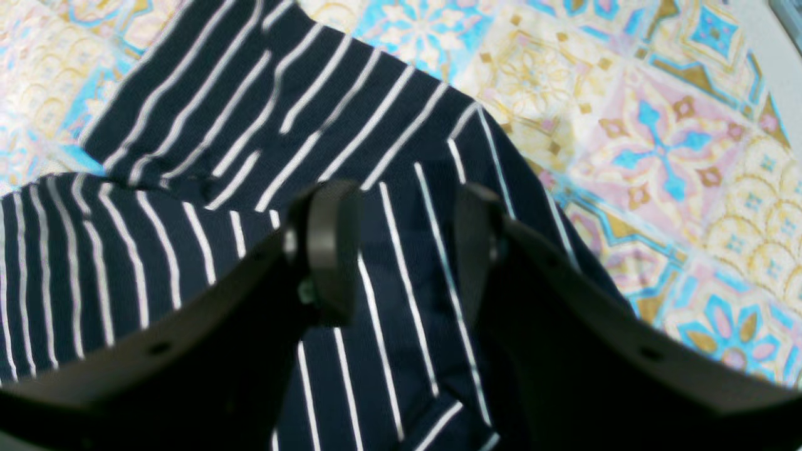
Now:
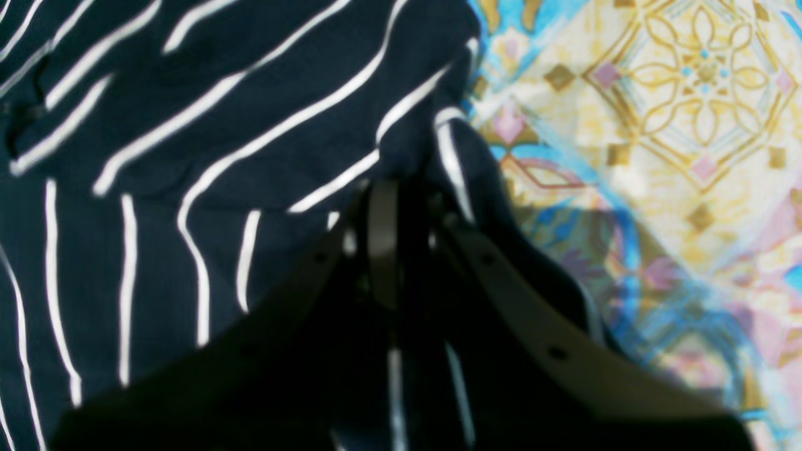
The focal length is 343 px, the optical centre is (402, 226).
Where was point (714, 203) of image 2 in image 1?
[557, 139]
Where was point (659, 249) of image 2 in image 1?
[539, 167]
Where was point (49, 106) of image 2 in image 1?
[216, 177]
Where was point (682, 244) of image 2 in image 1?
[550, 162]
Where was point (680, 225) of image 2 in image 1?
[546, 153]
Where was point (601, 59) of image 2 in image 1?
[482, 87]
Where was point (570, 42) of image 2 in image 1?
[466, 83]
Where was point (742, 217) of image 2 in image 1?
[574, 141]
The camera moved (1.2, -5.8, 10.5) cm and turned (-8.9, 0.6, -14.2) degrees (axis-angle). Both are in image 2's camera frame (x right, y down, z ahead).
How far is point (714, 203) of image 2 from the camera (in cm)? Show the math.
In image 1: (557, 139)
Lens distortion: small
With the camera's turn undone = (557, 139) rotated by (8.9, -0.6, 14.2) degrees = (583, 124)
Parallax in x = 583 - 714 = -131 px
Pixels from centre = 583 - 402 = 181 px
Depth = (focal length · move right - pixels from centre · move ahead) / parallax = (343 · 1.2 - 181 · 10.5) / (-131) = (411.6 - 1900.5) / (-131) = -1488.9 / (-131) = 11.4 cm
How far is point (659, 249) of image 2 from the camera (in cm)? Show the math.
In image 1: (539, 167)
Lens distortion: small
With the camera's turn undone = (539, 167) rotated by (8.9, -0.6, 14.2) degrees = (556, 148)
Parallax in x = 556 - 659 = -103 px
Pixels from centre = 556 - 402 = 154 px
Depth = (focal length · move right - pixels from centre · move ahead) / parallax = (343 · 1.2 - 154 · 10.5) / (-103) = (411.6 - 1617) / (-103) = -1205.4 / (-103) = 11.7 cm
